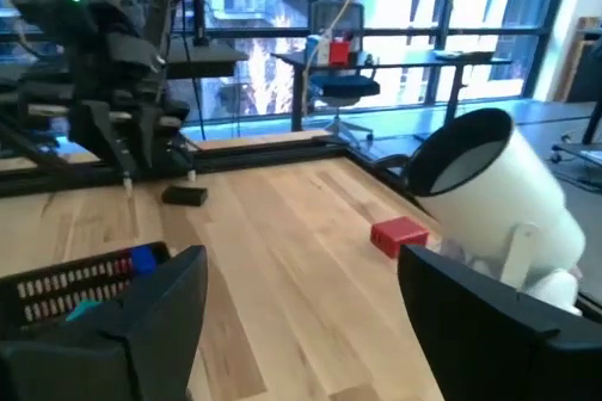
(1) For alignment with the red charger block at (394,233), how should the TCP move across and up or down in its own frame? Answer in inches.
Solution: right: 5.3, down: 6.2
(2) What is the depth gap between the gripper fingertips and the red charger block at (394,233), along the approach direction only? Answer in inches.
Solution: 12.9
